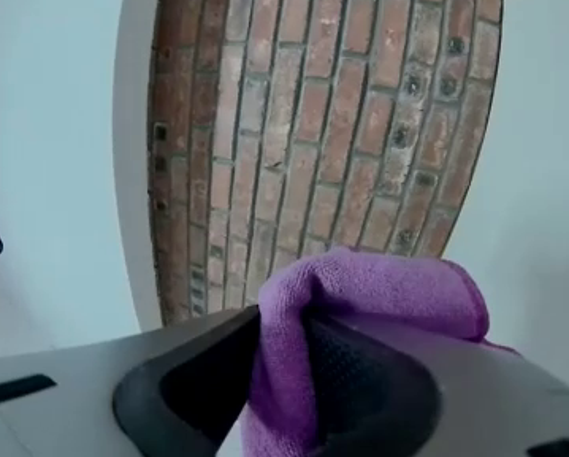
<question>Estimate the extra distance from the camera to the surface at (94, 207) compared with the bunched purple microfibre cloth near (368, 289). Use millimeters. A rough figure will do.</question>
<answer>about 357 mm</answer>
<question>Find the distance between the surface at (259, 288) and the camera. Use millimeters. A rough figure will do.</question>
<answer>about 618 mm</answer>
